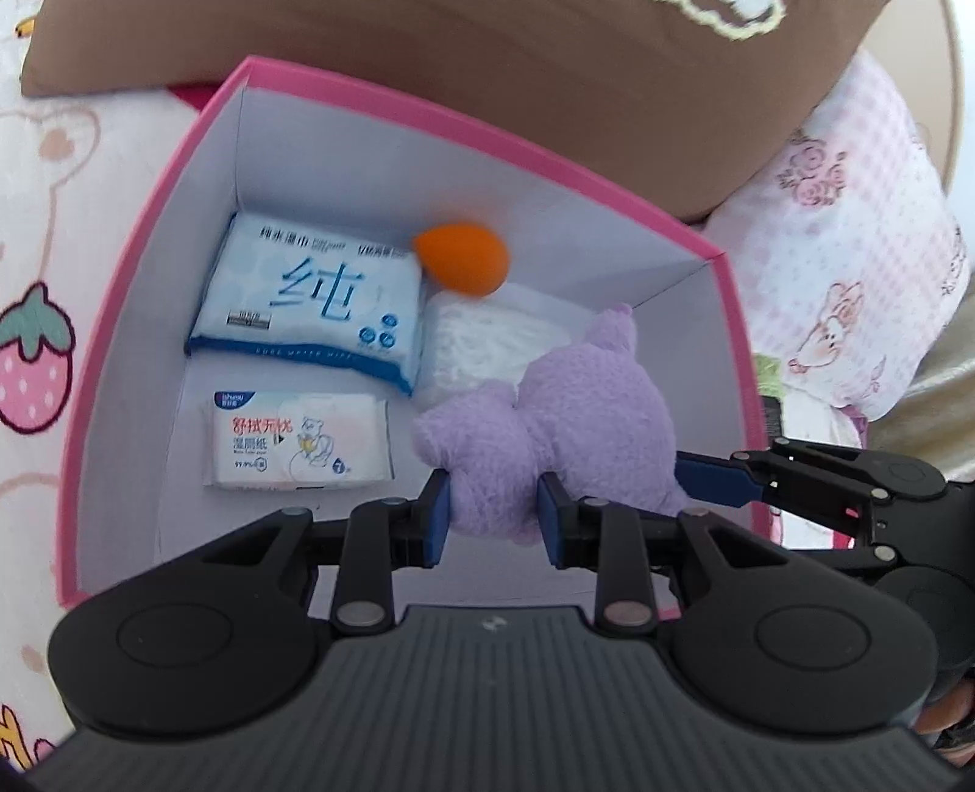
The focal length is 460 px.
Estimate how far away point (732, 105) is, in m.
0.28
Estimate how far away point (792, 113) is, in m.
0.29
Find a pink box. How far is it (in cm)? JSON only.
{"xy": [312, 147], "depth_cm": 18.2}
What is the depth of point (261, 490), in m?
0.19
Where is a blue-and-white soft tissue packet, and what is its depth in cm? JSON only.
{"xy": [289, 290], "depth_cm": 20.5}
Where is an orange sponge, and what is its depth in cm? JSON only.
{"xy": [465, 257], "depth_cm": 23.5}
